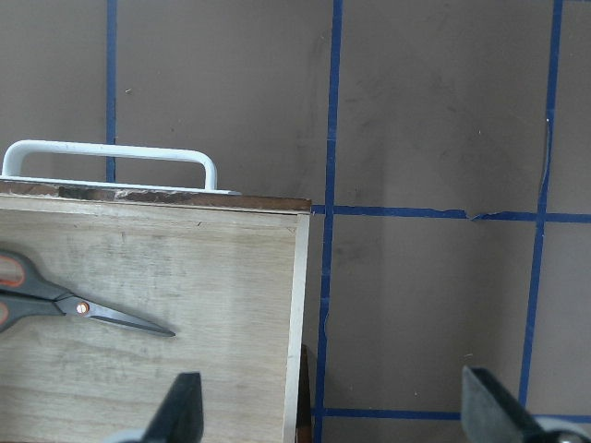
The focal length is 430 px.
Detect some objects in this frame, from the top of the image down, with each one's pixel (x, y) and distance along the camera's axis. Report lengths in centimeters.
wooden drawer: [225, 274]; 36.8 cm
black scissors: [24, 293]; 35.8 cm

